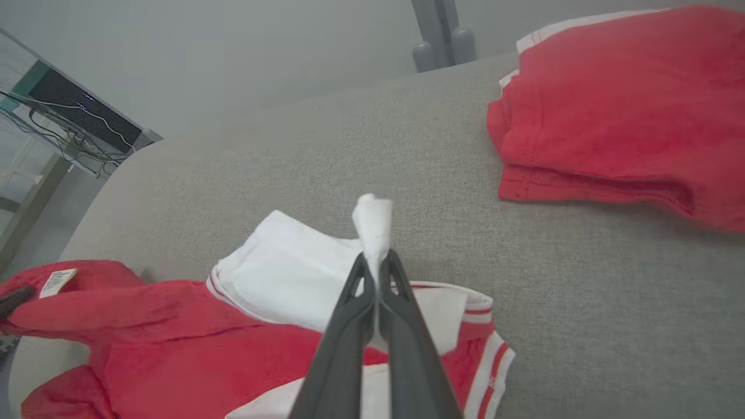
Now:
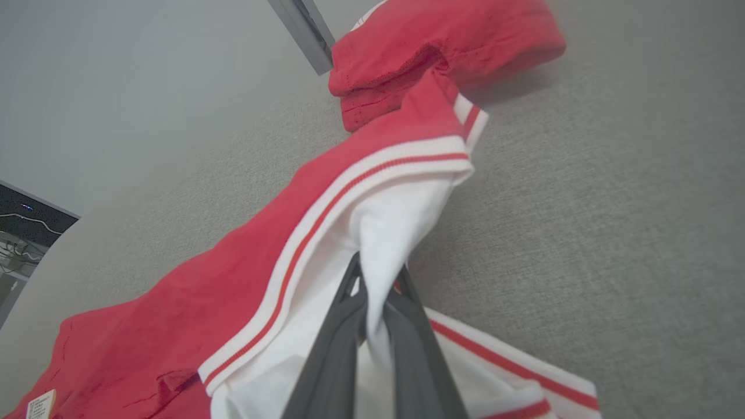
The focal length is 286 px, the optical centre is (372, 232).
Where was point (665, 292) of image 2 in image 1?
out of view
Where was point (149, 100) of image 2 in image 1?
[231, 25]
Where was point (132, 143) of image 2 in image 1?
[204, 66]
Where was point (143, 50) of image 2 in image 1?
out of view
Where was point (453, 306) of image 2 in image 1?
out of view
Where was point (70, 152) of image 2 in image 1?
[141, 60]
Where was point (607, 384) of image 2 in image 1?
out of view
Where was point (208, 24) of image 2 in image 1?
out of view
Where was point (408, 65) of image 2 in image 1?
[633, 182]
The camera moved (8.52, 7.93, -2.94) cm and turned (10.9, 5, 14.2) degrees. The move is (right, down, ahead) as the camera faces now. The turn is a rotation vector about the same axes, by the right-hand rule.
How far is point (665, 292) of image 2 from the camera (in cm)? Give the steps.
Match in image 1: out of view, so can't triangulate
Depth by eye ~ 10.7 cm
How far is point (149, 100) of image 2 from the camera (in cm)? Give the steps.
Match in image 1: (231, 25)
Lens distortion: small
Without the rotation = (231, 25) rotated by (-10.9, -5, -14.2) degrees = (176, 130)
Shift in y = 130 - 100 = 30 px
Pixels from centre = 130 - 232 = -102 px
Depth = (focal length * move down - pixels from centre * move ahead) / shift = (286 * 7.93 - (-102) * (-2.94)) / 30 = (2267.98 - 299.88) / 30 = 1968.1 / 30 = 65.6 cm
